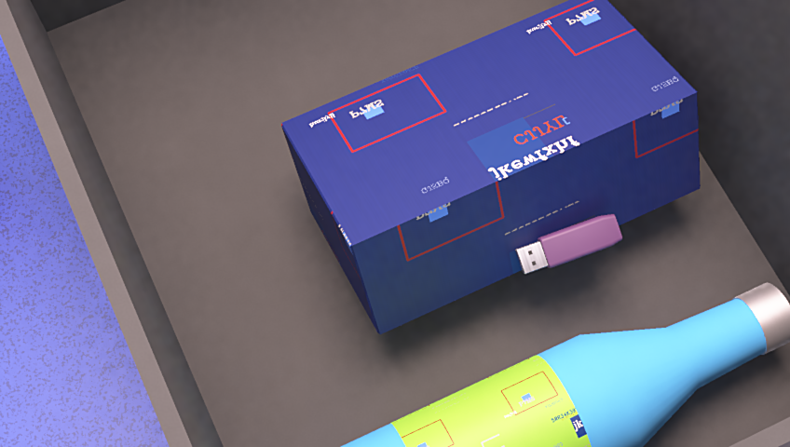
Measure the straight-line distance from the USB stick at column 569, row 243 to the box at column 494, row 155. (in m) -> About 0.058 m.
Determine the physical width of the USB stick at column 569, row 243. (in m) -> About 0.015 m.
The box at column 494, row 155 — depth, in m? -> About 0.606 m.
